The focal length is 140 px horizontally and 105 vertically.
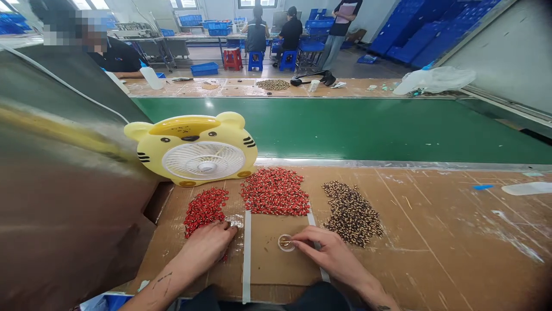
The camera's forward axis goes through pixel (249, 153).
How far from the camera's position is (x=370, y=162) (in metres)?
0.486

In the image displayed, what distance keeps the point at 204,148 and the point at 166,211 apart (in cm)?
26.7

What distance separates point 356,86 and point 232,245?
132.5 centimetres

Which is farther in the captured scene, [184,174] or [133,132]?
[184,174]

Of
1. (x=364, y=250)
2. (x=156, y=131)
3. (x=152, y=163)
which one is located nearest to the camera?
(x=156, y=131)

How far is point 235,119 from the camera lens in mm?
249

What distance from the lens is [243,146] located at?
0.954ft

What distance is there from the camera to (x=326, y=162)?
19.19 inches

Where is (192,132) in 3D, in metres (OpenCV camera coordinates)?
(-0.099, -0.049, 0.235)

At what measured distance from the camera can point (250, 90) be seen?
90.1 centimetres

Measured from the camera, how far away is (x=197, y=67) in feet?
8.963

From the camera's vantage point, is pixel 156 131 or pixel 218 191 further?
pixel 218 191

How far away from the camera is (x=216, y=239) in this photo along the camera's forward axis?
0.257 m

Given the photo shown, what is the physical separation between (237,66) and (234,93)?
109.56 inches

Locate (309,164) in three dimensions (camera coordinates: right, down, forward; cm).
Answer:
(21.2, 4.6, 48.1)

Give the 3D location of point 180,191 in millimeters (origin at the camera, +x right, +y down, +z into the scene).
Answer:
(-216, 154, 421)

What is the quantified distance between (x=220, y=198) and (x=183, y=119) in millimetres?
303

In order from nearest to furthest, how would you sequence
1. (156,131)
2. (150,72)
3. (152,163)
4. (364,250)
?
(156,131), (152,163), (364,250), (150,72)

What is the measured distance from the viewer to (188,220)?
1.177ft

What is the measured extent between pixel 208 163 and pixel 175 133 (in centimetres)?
11.2

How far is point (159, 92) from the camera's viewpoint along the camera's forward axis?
35.67 inches

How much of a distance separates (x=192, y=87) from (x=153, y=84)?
0.817 ft

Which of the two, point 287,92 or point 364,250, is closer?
point 364,250
